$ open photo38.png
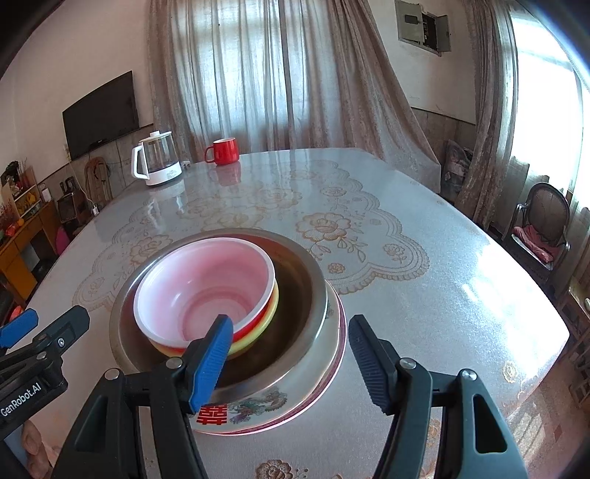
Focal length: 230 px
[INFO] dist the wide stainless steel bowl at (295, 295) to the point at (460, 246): 308 millimetres
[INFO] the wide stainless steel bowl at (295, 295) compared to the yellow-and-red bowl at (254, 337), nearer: the yellow-and-red bowl
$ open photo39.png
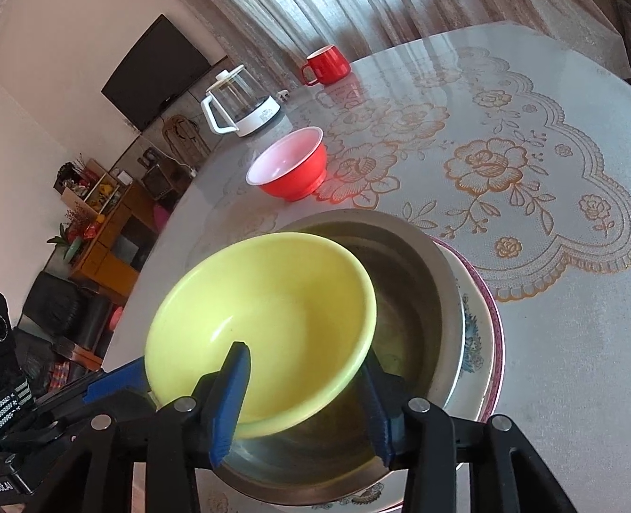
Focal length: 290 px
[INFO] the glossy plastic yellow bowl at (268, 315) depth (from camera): 162 millimetres
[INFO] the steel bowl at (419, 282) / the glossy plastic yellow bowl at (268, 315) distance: 85 millimetres
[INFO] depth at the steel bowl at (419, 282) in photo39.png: 142 millimetres
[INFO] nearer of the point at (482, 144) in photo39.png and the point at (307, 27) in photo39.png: the point at (482, 144) in photo39.png
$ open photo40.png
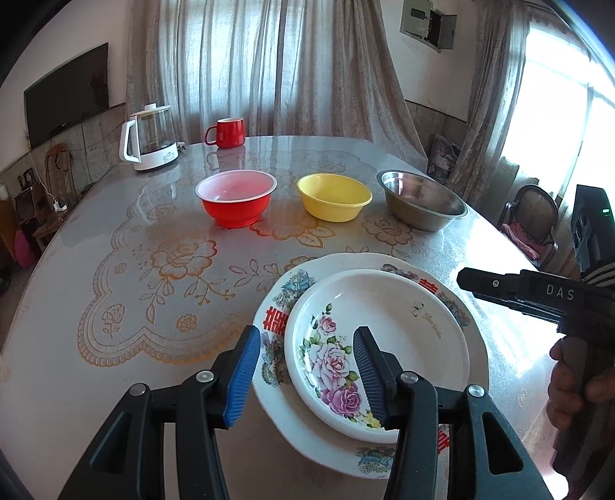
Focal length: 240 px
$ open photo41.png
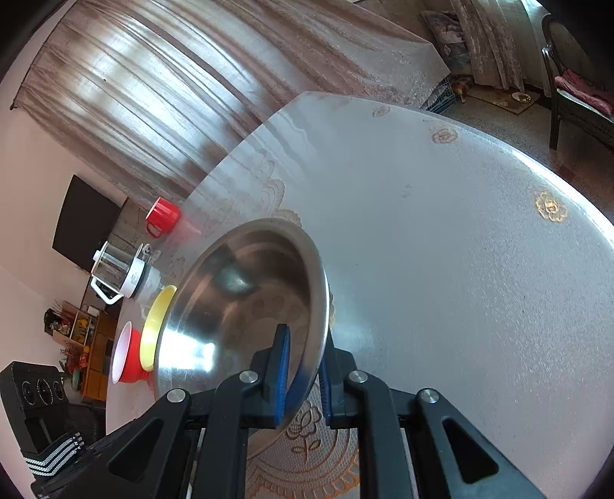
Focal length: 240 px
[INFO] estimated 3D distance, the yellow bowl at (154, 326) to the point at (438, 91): 1940 millimetres
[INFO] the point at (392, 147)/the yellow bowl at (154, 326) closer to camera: the point at (392, 147)
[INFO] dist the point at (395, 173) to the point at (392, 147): 43 millimetres
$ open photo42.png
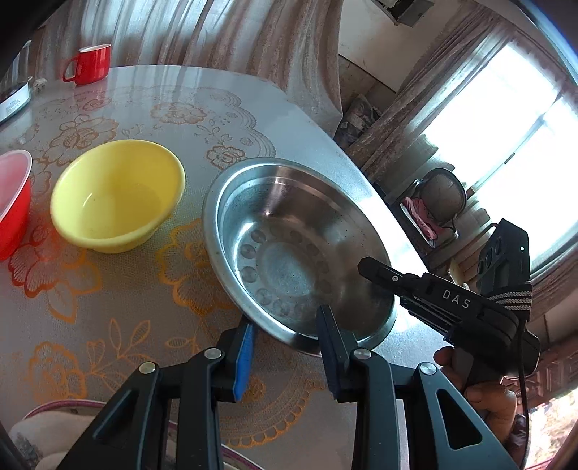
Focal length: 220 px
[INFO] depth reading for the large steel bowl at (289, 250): 202 millimetres
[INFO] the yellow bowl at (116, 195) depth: 156 millimetres
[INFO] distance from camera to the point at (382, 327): 146 millimetres
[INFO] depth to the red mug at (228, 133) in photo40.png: 573 millimetres
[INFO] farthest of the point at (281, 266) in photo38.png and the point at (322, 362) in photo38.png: the point at (281, 266) in photo38.png
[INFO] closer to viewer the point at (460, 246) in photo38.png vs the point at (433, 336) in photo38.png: the point at (433, 336) in photo38.png
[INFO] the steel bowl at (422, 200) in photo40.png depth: 396 millimetres
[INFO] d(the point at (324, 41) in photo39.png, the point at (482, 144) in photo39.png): 1649 millimetres
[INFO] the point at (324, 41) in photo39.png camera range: 1398 millimetres
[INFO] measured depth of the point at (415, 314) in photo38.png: 213 millimetres
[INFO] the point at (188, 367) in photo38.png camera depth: 72 millimetres
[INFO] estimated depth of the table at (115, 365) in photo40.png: 154 millimetres
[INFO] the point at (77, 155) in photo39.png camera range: 2253 millimetres
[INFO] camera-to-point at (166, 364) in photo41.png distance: 167 millimetres
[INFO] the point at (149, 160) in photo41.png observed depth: 1360 millimetres
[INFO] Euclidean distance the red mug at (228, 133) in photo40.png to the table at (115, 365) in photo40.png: 638 millimetres
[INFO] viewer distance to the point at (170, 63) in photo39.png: 1594 millimetres
